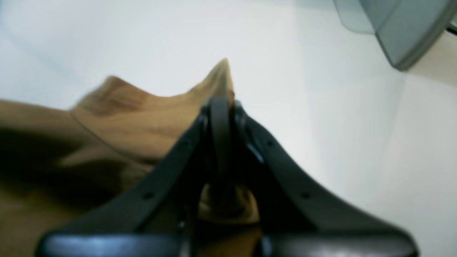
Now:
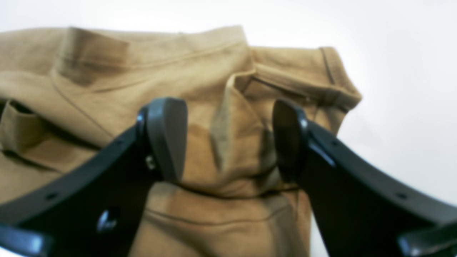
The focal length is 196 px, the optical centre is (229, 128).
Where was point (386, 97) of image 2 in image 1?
out of view
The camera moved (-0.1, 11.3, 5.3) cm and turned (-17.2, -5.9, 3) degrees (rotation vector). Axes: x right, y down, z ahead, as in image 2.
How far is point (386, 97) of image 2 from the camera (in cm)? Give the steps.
Match in image 1: out of view, so can't triangulate
Depth: about 13.7 cm
